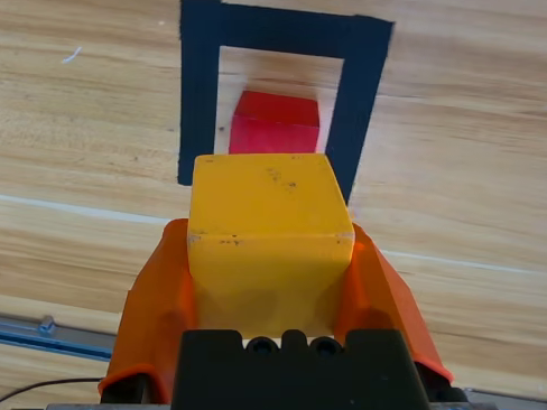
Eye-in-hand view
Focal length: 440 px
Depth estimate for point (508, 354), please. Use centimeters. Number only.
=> 31.6
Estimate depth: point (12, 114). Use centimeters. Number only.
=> 24.6
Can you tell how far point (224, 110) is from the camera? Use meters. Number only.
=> 0.238
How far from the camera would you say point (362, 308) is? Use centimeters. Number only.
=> 11.0
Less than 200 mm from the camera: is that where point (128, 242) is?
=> nope
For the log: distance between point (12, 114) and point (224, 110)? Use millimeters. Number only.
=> 126
